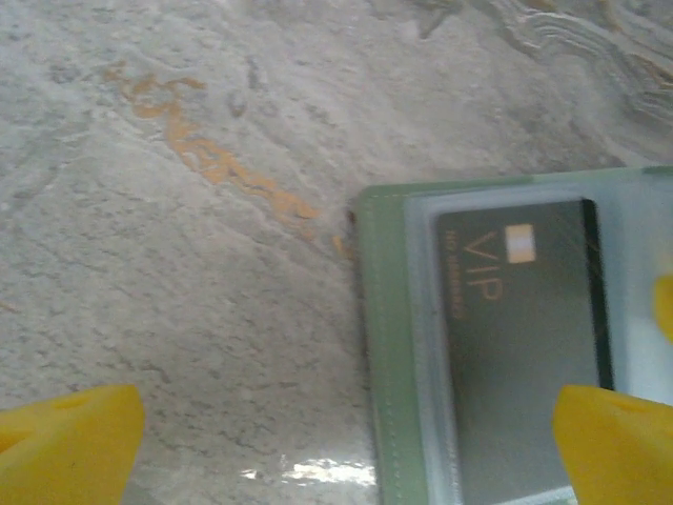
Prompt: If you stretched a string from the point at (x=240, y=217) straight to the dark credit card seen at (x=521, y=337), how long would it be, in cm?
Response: Approximately 8.9 cm

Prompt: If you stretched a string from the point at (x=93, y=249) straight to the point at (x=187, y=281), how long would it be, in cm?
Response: Approximately 2.7 cm

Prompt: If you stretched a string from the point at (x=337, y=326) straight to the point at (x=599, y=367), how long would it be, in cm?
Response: Approximately 8.2 cm

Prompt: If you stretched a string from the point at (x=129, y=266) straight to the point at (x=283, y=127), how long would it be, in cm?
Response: Approximately 5.9 cm

